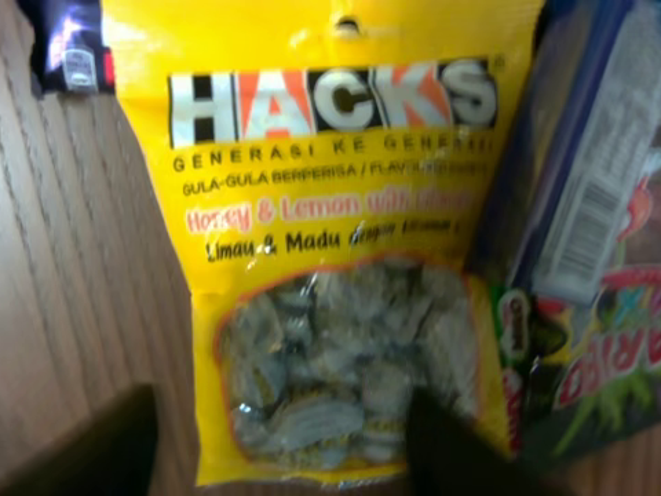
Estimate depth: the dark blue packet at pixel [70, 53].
approximately 11.2 cm
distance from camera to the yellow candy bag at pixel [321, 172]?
approximately 11.0 cm
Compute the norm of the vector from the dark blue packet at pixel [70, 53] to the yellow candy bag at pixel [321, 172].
approximately 7.0 cm
